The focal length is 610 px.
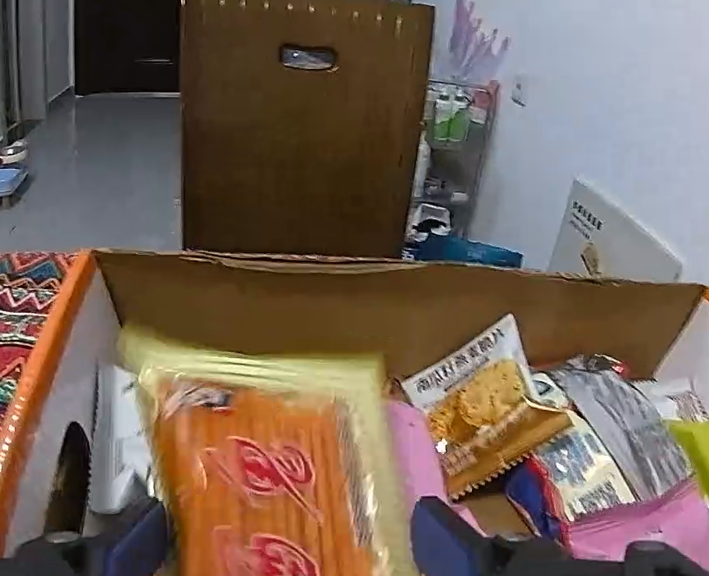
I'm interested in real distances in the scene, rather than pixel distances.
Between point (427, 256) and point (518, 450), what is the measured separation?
144.5 centimetres

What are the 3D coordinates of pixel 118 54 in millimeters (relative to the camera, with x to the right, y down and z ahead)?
(-1608, -1691, 3880)

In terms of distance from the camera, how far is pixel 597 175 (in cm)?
124.5

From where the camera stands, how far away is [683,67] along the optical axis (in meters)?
0.956

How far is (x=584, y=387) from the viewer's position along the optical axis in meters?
0.250

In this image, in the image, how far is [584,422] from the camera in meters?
0.234

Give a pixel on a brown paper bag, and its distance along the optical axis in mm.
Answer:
(306,125), 903 mm

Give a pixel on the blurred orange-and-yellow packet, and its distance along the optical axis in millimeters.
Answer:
(273, 510), 158 millimeters

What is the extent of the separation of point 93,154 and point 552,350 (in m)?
2.931

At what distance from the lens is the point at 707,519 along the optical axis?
0.596 ft

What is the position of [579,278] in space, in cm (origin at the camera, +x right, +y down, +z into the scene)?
(10.9, -0.7, 28.5)

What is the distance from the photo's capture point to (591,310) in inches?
11.48

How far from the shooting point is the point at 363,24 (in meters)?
0.888

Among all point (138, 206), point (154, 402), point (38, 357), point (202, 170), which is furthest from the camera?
point (138, 206)

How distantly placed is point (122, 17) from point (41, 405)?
435.6cm

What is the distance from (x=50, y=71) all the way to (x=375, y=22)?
345.5 cm

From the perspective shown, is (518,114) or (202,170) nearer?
(202,170)

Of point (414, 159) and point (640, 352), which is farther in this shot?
point (414, 159)

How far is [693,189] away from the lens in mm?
955

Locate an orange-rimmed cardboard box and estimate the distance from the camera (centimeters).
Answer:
(27, 404), 14.8 centimeters
